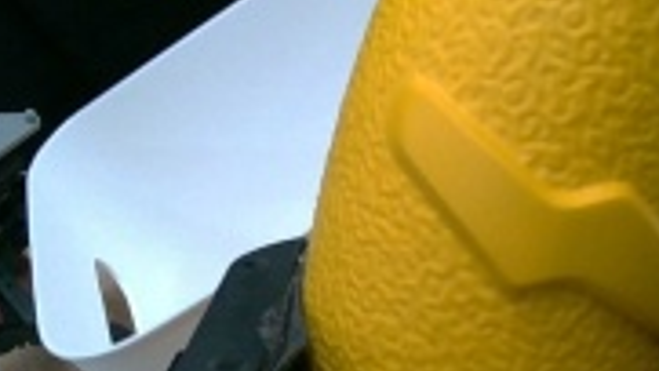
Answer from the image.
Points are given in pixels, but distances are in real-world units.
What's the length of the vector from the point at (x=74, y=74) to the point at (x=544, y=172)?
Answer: Approximately 1.412 m
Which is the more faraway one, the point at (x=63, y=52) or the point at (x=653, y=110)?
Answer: The point at (x=63, y=52)
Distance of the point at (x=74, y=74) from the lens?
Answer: Approximately 1.392 m
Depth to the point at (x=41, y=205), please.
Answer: Approximately 0.342 m
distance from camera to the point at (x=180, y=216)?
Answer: Approximately 0.409 m
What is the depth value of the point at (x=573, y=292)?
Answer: Approximately 0.065 m
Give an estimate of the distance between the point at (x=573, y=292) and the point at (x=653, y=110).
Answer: Approximately 0.016 m
